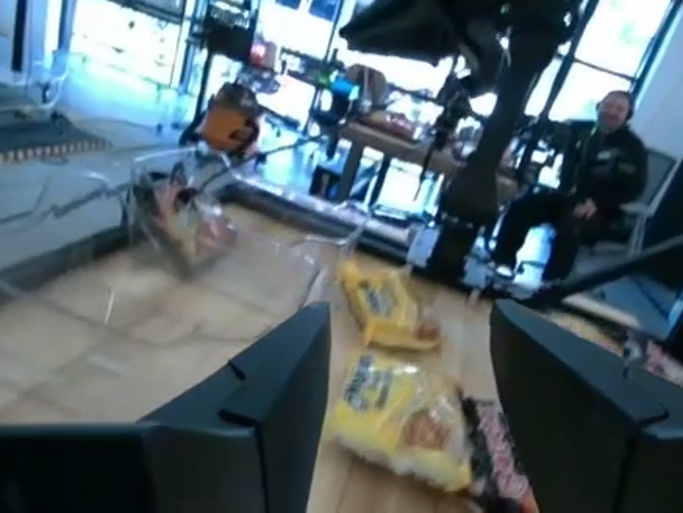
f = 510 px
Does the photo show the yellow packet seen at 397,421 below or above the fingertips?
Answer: below
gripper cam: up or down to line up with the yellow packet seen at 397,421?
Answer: down
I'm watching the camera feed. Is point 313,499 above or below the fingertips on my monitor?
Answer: below
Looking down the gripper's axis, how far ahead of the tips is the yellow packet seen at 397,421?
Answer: 213 millimetres
